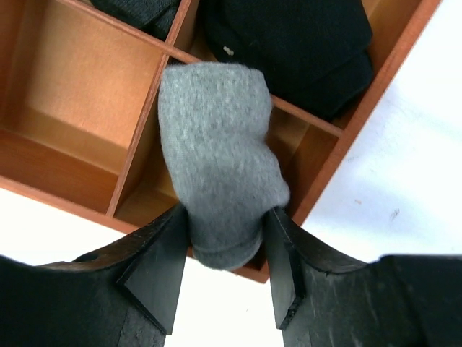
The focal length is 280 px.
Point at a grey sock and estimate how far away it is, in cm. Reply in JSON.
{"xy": [215, 105], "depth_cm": 10.9}
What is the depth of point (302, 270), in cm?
6.3
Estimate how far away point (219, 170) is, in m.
0.116
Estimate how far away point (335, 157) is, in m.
0.130
